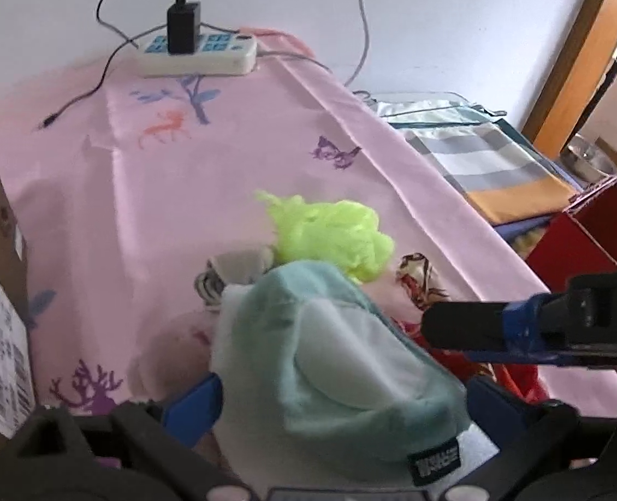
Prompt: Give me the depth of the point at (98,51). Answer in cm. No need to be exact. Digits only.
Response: 49

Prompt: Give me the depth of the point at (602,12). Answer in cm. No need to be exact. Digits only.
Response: 84

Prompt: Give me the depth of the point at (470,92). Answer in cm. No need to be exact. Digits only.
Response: 99

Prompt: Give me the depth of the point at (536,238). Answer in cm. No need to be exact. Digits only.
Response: 54

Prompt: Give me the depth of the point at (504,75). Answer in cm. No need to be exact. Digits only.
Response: 99

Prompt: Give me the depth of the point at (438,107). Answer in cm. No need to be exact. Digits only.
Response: 78

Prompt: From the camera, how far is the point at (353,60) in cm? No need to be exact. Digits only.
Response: 75

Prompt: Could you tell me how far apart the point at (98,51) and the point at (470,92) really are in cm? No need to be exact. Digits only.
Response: 91

